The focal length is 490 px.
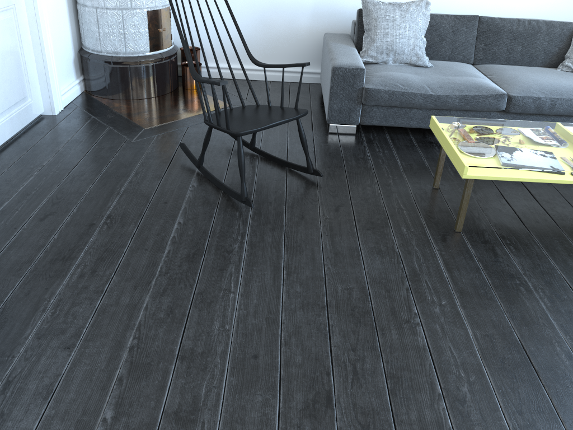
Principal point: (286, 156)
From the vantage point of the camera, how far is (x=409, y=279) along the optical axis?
81.5 inches

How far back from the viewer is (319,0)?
4130mm

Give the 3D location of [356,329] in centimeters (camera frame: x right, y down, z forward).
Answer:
(26, 63, 180)

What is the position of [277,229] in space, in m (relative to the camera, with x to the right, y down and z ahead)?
(-0.04, 0.35, 2.35)

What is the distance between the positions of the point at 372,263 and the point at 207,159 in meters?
1.27

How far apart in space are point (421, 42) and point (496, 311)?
7.25 ft

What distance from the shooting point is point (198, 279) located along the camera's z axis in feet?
6.66

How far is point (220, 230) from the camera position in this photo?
232 centimetres

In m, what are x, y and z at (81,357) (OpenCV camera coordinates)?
(-0.68, 0.67, 1.63)

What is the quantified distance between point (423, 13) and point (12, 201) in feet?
9.74

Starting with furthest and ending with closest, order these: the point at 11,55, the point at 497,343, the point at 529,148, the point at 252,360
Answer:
the point at 529,148 > the point at 11,55 > the point at 497,343 > the point at 252,360

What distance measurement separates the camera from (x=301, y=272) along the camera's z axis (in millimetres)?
2077

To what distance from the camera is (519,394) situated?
1.59 metres

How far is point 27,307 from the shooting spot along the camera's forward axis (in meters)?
1.82

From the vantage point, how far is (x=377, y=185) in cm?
279

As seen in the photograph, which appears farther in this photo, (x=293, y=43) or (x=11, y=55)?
(x=293, y=43)

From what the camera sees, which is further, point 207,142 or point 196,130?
point 196,130

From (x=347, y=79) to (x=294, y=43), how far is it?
3.98 ft

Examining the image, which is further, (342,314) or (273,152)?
(273,152)

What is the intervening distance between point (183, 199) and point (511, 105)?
2218 millimetres

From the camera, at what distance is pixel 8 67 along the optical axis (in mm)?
2982

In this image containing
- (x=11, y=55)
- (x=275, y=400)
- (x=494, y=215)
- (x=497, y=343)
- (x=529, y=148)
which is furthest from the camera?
(x=529, y=148)

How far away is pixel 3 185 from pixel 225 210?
1.19 meters
